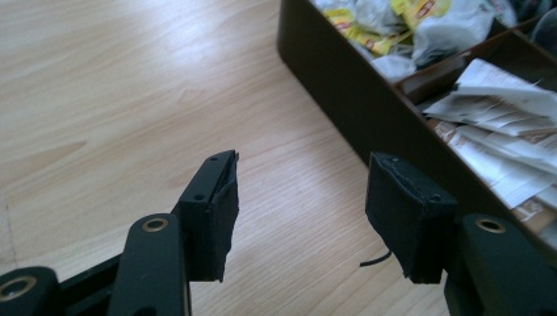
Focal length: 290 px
Query: Pick the farther one: the surface at (447, 178) or the surface at (410, 16).
Result: the surface at (410, 16)
Query: I need to know which is nearer the camera, the surface at (87, 13) or the surface at (424, 104).
Result: the surface at (424, 104)
Query: How far is the surface at (192, 33) from where the picture was taken?
Result: around 23.6 cm
